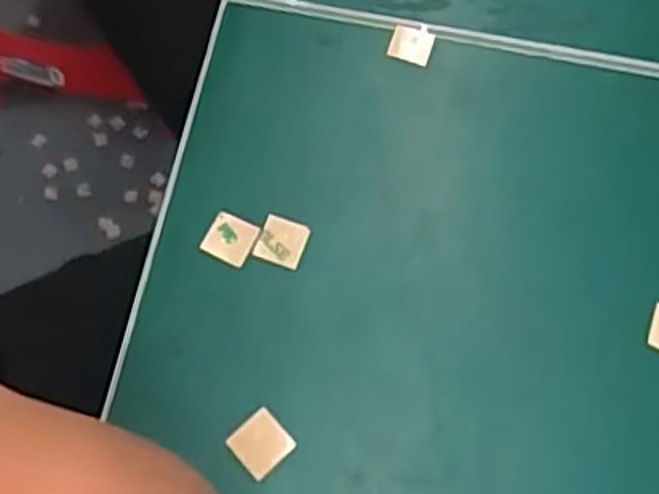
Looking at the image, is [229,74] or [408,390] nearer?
[408,390]

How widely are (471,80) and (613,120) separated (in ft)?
0.18

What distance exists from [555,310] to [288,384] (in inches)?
3.60

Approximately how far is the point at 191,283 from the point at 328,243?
4.8 cm

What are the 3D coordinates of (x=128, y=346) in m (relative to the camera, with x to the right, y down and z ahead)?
(-0.062, 0.030, 0.286)

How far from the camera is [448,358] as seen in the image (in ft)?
0.97

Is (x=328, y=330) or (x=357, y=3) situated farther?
(x=357, y=3)

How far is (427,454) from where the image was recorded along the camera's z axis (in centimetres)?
28.1

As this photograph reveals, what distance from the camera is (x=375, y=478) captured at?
277 millimetres

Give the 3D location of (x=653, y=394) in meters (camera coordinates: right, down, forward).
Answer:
(0.102, 0.046, 0.292)

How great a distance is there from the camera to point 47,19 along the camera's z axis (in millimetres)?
1181

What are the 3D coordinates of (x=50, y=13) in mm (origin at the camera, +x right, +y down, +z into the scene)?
(-371, -310, 1173)

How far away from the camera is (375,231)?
0.31 m

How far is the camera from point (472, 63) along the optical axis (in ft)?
1.10

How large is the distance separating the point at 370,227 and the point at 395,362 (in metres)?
0.05

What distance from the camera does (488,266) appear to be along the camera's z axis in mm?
311

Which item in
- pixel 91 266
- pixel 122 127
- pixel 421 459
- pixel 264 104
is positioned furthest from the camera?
pixel 122 127

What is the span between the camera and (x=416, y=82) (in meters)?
0.33

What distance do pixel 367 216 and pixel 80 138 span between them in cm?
86.9

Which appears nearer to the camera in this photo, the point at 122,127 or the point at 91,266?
the point at 91,266

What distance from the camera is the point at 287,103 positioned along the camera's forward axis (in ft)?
1.07

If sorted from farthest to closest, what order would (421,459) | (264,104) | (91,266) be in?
(91,266) > (264,104) > (421,459)

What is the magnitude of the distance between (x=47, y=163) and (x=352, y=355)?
88.2 cm
